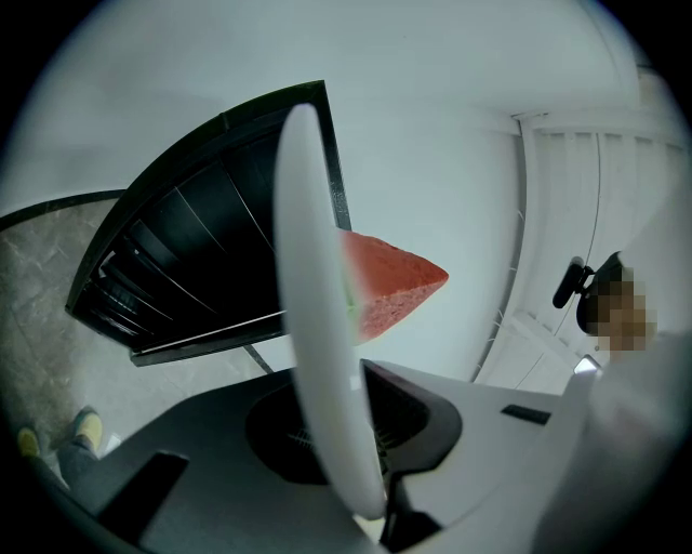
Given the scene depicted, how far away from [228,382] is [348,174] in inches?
61.78

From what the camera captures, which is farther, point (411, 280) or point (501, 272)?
point (501, 272)

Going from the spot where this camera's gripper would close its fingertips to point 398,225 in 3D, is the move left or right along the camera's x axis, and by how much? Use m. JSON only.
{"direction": "right", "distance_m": 0.280}

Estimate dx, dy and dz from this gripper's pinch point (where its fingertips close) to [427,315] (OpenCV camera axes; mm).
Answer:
(623, 260, 1123)

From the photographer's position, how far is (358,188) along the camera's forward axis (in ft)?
2.64

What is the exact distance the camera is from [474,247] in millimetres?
1067

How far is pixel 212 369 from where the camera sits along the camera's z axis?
0.81m

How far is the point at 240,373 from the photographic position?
41.43 inches

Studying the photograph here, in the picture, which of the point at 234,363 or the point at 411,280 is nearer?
the point at 411,280

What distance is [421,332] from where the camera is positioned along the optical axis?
1302 mm

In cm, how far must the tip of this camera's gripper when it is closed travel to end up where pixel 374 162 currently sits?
92.9

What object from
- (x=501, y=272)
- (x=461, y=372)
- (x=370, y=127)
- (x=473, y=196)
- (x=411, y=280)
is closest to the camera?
(x=411, y=280)

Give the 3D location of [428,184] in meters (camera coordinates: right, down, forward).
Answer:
(0.469, -0.551, 0.842)

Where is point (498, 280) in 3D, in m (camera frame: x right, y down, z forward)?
(1.459, 0.038, 1.272)

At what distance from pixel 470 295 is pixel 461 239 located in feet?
1.89

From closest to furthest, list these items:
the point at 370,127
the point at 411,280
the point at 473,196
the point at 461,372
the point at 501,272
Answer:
the point at 411,280 < the point at 370,127 < the point at 473,196 < the point at 501,272 < the point at 461,372

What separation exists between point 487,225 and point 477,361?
2062mm

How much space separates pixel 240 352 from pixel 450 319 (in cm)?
184.7

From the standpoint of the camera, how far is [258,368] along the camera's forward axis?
50.98 inches

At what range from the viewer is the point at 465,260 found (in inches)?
43.29

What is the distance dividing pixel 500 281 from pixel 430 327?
2.873 ft

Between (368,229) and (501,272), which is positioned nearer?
(368,229)

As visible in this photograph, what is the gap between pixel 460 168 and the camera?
2.685 feet

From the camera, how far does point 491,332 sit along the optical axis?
1639mm

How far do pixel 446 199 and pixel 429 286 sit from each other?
43.08 inches

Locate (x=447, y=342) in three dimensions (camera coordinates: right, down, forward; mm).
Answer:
(991, 670, 1458)

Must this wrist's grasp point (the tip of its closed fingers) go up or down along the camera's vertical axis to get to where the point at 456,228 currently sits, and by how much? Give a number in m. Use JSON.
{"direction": "up", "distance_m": 0.385}
